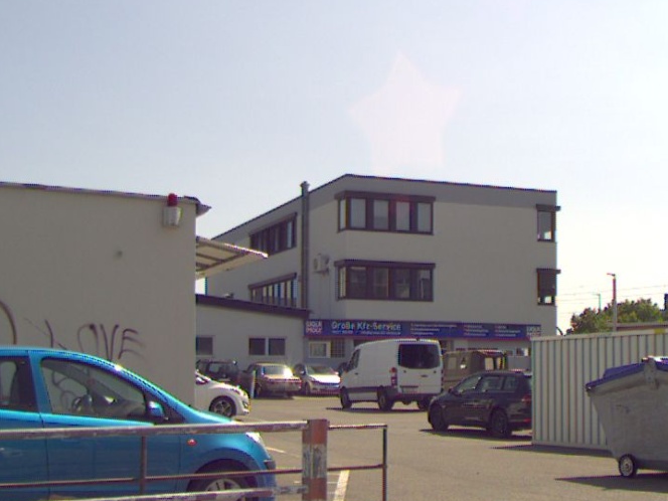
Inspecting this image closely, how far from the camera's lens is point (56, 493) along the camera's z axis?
6972 mm

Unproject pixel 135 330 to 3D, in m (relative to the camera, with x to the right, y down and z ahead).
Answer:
(-2.40, 0.93, 11.88)

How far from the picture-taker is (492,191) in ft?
181

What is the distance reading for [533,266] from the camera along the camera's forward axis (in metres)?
55.7

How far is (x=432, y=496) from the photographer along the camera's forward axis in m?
9.62

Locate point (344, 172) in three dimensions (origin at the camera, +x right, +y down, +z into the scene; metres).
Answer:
(0.51, -3.85, 51.99)

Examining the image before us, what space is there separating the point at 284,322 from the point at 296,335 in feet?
2.98

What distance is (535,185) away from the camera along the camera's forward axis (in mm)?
56280

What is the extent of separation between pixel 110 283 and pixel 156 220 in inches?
37.1

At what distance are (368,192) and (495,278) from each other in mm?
8634

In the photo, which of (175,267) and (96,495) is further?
(175,267)

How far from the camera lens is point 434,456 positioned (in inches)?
581

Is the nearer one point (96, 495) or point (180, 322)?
point (96, 495)

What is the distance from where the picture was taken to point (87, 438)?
709 centimetres

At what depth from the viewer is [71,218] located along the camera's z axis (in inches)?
463

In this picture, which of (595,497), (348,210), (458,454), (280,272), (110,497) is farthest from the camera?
(280,272)

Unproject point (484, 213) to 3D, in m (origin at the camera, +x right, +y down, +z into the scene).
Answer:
(8.27, -1.88, 54.88)

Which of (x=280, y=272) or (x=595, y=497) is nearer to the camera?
(x=595, y=497)

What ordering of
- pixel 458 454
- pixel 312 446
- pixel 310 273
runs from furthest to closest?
pixel 310 273
pixel 458 454
pixel 312 446

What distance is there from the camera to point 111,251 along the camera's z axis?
11.9 meters

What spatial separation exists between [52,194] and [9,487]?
5447 mm

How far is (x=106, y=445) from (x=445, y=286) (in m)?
46.9

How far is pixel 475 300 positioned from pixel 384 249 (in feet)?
19.5
